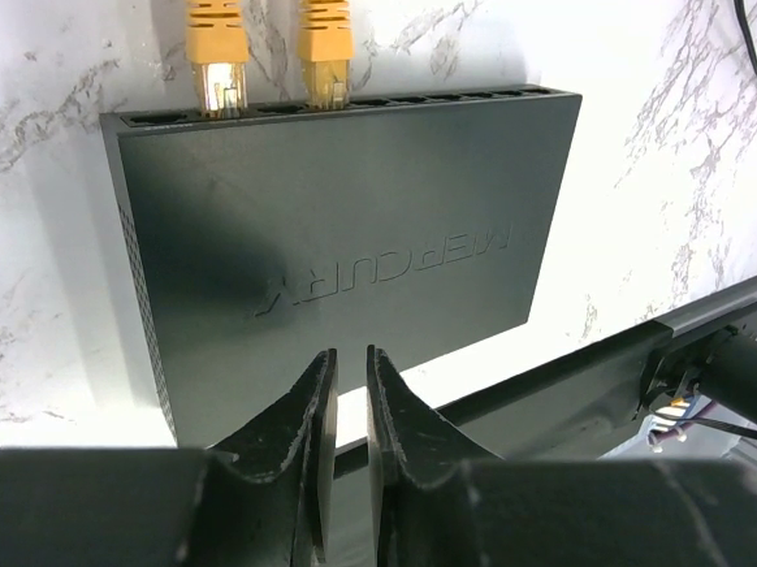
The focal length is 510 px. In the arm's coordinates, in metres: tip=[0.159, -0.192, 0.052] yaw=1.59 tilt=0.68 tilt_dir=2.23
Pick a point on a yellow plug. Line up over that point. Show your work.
Yellow plug: at (215, 35)
Where the gripper would land: (313, 329)
Gap right in the picture ~ -0.019 m
Gap up in the picture ~ 0.085 m
Picture right, in the arm's axes = (cos(yaw), sin(yaw)) = (cos(1.59), sin(1.59)) = (-0.019, 1.000)
Picture up, in the arm's axes = (-sin(yaw), cos(yaw)) = (-1.000, -0.019)
Move = gap right * picture right + gap up * picture up = -0.019 * (-0.019, 1.000) + 0.085 * (-1.000, -0.019) = (-0.085, -0.021) m
New position = tip + move = (0.159, -0.192) + (-0.085, -0.021) = (0.074, -0.213) m
Distance to move = sqrt((-0.085)**2 + (-0.021)**2) = 0.088 m
Lined up before the move (within 0.02 m)? 0.088 >= 0.02, so no
